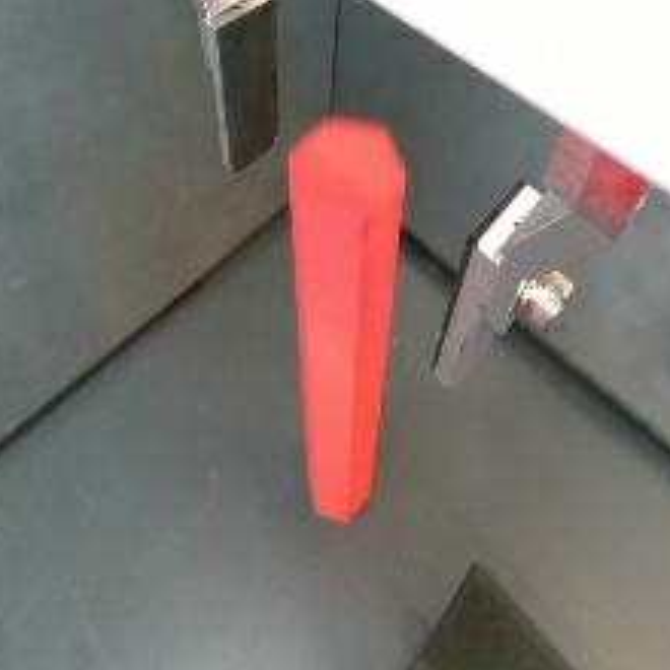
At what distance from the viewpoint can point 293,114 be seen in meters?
0.338

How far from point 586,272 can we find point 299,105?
20.4 cm

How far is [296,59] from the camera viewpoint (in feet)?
1.095

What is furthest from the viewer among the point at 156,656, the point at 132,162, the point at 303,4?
the point at 303,4

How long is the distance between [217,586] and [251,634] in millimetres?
24

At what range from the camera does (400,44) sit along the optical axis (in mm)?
326

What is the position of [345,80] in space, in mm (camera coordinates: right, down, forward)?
(8, -140, 350)

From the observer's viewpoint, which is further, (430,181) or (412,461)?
(430,181)

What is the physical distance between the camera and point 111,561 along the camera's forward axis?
0.747 ft

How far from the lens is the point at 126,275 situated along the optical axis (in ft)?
0.920

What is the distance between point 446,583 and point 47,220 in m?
0.254

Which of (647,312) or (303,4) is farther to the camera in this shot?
(303,4)

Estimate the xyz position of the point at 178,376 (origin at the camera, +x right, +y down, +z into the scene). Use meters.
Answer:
(-0.093, 0.018, 0.279)

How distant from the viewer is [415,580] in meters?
0.227

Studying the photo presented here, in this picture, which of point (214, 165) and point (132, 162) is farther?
point (214, 165)

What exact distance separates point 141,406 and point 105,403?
2.2cm

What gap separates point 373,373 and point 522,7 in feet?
0.353

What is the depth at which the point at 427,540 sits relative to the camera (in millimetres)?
236

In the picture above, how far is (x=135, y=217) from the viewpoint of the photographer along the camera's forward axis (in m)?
0.282

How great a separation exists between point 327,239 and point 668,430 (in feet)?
0.710

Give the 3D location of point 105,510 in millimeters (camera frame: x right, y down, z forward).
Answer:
(-119, 68, 240)

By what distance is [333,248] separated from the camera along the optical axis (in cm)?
13.0

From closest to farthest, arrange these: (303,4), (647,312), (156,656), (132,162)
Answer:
1. (156,656)
2. (647,312)
3. (132,162)
4. (303,4)
